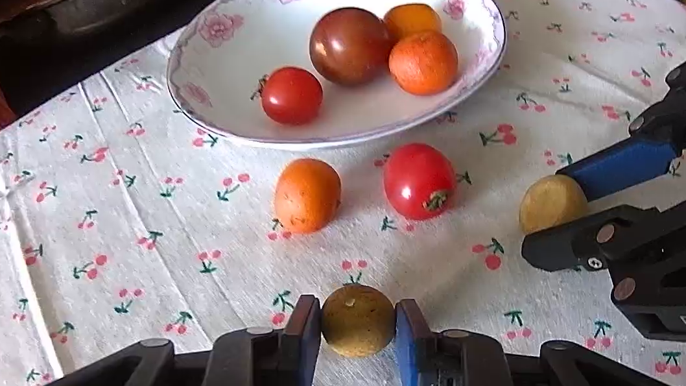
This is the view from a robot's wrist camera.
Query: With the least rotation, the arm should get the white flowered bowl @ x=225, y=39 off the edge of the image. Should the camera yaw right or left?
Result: right
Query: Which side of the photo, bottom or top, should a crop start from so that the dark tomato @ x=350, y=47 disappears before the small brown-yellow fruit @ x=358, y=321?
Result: top
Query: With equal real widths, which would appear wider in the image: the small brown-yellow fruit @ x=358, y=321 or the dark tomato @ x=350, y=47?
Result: the small brown-yellow fruit
